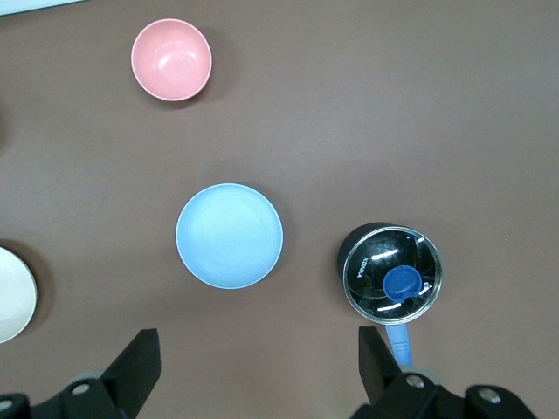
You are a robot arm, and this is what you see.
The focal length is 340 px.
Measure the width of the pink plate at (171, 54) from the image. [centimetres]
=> My estimate is 14.0 cm.
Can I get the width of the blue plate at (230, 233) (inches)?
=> 7.9 in or so.
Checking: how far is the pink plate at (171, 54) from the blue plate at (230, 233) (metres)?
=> They're about 0.348 m apart.
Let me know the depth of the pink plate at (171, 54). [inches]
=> I'd estimate 24.3 in.
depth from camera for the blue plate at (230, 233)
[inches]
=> The depth is 25.7 in.
